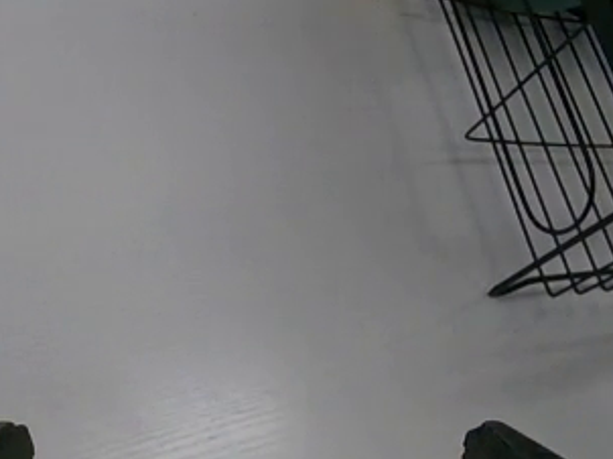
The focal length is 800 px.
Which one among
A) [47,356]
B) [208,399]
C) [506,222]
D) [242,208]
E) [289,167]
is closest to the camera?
[47,356]

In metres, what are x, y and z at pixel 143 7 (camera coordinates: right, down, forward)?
(-0.094, -0.126, 0.473)

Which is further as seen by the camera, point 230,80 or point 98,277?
point 230,80

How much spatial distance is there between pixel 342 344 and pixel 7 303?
0.176 m

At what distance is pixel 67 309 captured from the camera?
365 mm

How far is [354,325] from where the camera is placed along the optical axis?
442 millimetres

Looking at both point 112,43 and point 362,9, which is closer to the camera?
point 112,43

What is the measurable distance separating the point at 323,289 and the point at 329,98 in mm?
135

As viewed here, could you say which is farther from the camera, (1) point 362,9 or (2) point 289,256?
(1) point 362,9

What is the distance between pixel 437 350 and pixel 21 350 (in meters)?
0.236

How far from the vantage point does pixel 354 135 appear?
1.673ft

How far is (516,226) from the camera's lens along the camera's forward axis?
1.799ft

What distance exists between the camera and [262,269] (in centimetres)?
42.8

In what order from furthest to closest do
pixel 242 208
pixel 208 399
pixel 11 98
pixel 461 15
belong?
1. pixel 461 15
2. pixel 242 208
3. pixel 11 98
4. pixel 208 399

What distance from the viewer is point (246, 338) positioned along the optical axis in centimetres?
40.4

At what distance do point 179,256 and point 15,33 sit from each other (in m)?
0.144

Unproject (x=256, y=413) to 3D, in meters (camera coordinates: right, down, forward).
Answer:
(-0.025, 0.091, 0.387)

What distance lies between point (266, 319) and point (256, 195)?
0.243ft

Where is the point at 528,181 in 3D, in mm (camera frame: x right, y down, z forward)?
(157, -32, 576)

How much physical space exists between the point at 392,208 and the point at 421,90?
10.6 centimetres

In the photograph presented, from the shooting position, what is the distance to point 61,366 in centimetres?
35.0

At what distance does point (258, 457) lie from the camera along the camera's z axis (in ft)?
1.234

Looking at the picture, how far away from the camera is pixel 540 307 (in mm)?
523
